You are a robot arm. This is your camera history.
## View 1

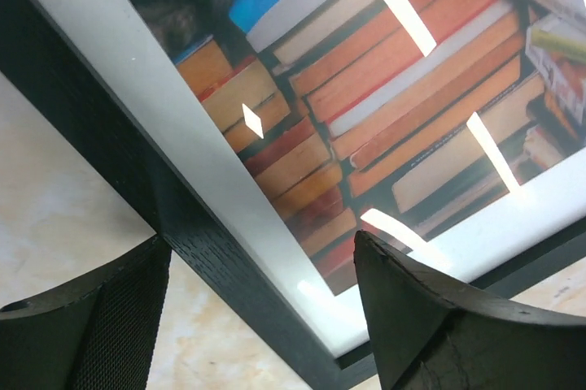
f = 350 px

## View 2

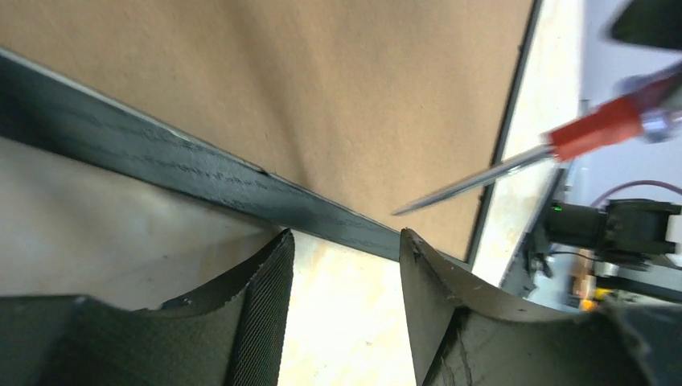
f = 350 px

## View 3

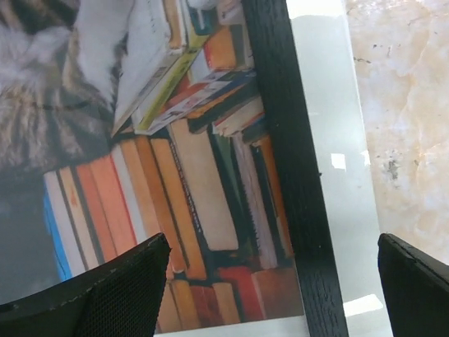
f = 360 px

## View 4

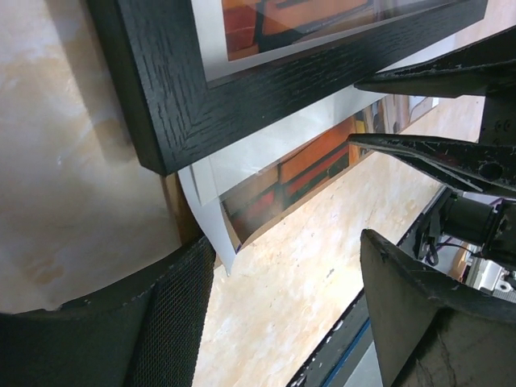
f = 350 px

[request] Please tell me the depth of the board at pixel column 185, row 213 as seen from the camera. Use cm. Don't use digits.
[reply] Fourteen centimetres.
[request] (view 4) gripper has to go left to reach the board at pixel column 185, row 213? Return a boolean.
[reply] True
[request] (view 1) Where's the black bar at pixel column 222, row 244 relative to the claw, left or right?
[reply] Left.
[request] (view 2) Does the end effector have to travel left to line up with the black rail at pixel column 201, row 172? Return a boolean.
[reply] True
